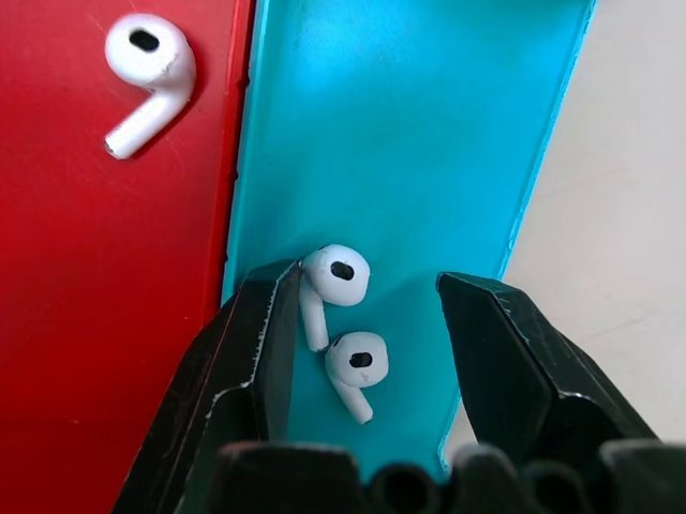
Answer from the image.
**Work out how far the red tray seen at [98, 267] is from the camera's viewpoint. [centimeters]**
9.9 cm

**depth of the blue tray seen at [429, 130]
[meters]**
0.103 m

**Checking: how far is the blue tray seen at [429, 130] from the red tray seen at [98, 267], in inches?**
3.4 in

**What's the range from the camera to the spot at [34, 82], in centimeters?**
8.8 cm

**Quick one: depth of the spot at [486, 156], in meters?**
0.106 m

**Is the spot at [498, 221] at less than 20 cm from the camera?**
yes

